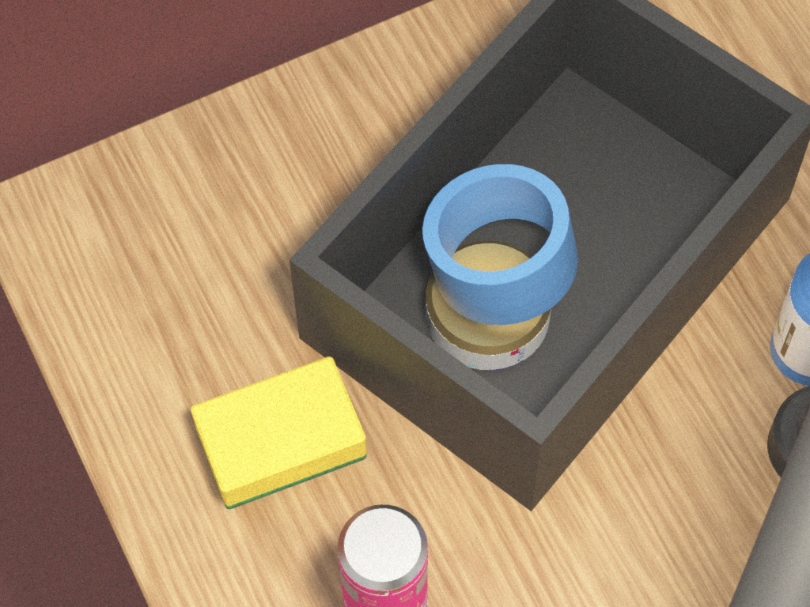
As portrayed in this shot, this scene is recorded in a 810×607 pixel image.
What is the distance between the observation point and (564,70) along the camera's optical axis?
4.897 feet

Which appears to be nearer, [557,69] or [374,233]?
[374,233]

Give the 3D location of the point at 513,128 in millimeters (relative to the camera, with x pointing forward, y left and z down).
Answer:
(1472, -78, -126)

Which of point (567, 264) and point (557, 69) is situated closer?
point (567, 264)

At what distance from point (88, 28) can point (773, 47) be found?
3.422ft

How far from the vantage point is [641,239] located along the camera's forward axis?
4.701 feet

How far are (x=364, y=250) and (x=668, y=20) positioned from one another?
256 mm

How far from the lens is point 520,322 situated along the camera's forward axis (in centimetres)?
136.7

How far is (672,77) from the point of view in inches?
55.33

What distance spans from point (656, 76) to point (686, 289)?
0.173 m

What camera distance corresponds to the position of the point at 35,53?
231.2cm

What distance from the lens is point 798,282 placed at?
130.7cm

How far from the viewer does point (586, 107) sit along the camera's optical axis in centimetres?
147.9

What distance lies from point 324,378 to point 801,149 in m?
0.353

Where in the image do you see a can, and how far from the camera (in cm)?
(383, 559), 119.7 cm

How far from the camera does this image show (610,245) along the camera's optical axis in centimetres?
143.1

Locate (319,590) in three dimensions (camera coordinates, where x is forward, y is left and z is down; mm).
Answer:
(1328, 56, 186)

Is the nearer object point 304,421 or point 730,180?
point 304,421
